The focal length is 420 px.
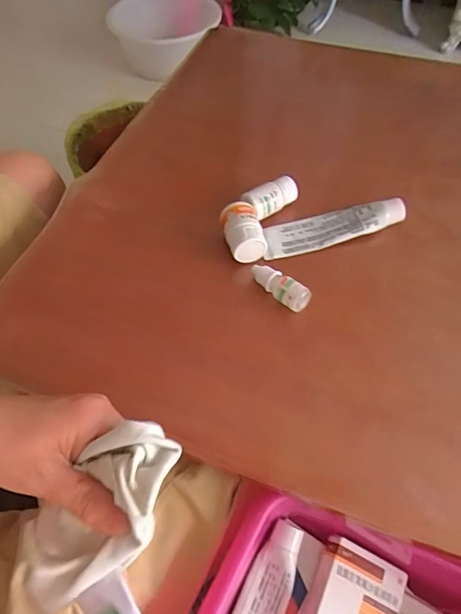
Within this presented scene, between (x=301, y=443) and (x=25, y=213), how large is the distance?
15.09 inches

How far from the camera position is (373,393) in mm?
309

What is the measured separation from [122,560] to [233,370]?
144 millimetres

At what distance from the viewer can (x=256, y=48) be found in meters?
0.64

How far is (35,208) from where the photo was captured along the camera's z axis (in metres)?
0.47

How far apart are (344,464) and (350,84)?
579 millimetres

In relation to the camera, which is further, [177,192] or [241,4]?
[241,4]

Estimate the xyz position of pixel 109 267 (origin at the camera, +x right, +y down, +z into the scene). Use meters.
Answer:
(-0.111, -0.036, 0.386)

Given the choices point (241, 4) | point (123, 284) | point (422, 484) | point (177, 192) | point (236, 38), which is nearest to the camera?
point (422, 484)

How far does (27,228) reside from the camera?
1.529 feet

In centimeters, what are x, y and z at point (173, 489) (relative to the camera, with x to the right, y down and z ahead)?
(-4.5, 14.3, 32.9)

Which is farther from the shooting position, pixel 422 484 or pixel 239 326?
pixel 239 326

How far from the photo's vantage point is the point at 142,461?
0.22m

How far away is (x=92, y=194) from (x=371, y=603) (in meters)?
0.43

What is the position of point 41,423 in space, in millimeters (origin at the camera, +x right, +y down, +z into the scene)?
(-103, 64, 229)

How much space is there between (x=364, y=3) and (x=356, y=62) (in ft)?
4.20

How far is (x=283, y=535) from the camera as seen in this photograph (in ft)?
1.10

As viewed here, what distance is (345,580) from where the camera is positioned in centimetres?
31.9

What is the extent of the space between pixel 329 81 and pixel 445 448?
567 millimetres

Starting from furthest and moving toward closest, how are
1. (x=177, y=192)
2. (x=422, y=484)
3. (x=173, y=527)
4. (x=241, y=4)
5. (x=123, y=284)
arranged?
(x=241, y=4), (x=177, y=192), (x=123, y=284), (x=173, y=527), (x=422, y=484)

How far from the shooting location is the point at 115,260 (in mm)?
390

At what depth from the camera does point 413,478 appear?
281 millimetres
